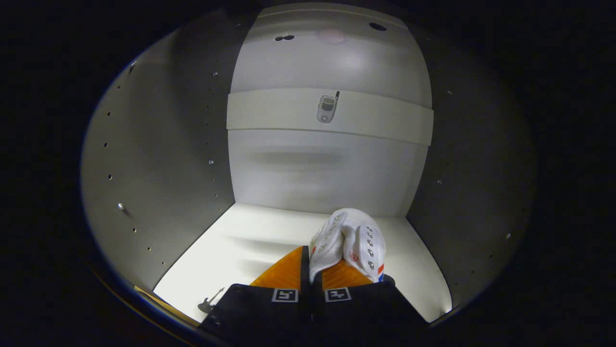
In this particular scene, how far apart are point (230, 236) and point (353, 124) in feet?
0.864

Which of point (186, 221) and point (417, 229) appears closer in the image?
point (186, 221)

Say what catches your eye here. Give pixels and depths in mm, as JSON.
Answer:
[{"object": "shoe cabinet", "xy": [250, 241], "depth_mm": 193}, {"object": "phone-shaped sticker", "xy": [327, 108], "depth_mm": 212}]

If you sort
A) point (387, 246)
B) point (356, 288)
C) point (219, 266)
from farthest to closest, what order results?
point (387, 246), point (219, 266), point (356, 288)

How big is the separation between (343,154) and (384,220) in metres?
0.161

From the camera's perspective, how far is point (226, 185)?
0.845 ft

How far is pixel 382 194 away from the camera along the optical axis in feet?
0.861

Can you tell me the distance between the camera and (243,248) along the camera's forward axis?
0.579 feet

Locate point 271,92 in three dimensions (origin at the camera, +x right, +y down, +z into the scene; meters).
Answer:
(-0.064, -0.156, 0.205)

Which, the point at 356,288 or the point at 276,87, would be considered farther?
the point at 276,87

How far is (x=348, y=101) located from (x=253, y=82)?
0.160 metres

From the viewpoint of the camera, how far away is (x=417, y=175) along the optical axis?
0.240 metres

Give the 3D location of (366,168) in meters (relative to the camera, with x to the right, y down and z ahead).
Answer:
(0.089, -0.020, 0.245)

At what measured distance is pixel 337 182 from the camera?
0.259 metres

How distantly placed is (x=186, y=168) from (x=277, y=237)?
16.4 cm

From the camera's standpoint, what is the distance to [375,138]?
0.733 ft

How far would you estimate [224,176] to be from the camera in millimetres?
247

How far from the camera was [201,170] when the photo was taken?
0.184 m
